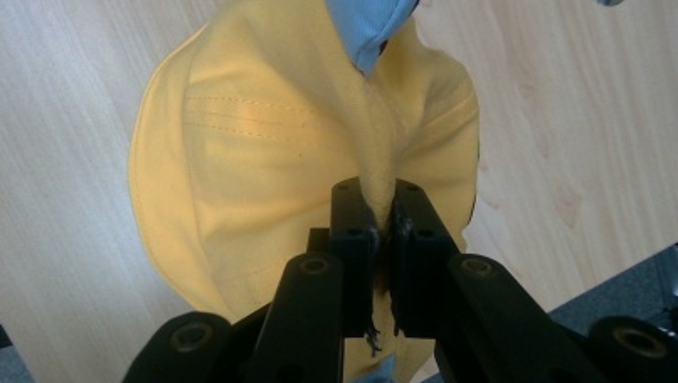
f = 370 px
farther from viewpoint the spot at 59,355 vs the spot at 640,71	the spot at 640,71
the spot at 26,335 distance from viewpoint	23.3 centimetres
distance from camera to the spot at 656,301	116.7 centimetres
